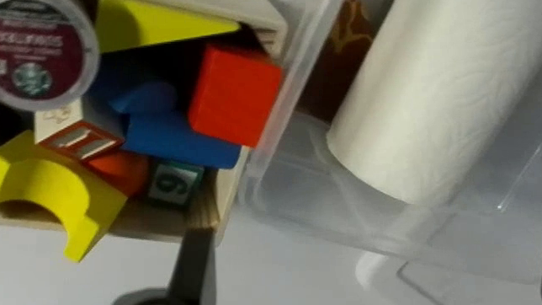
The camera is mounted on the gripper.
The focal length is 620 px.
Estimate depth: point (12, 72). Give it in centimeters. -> 24.5 cm
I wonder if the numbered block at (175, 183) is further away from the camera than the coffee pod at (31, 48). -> Yes
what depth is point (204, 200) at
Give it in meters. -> 0.358 m
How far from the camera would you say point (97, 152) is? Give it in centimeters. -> 30.2 cm
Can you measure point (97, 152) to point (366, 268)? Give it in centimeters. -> 23.5 cm
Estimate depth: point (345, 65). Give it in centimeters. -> 36.3 cm
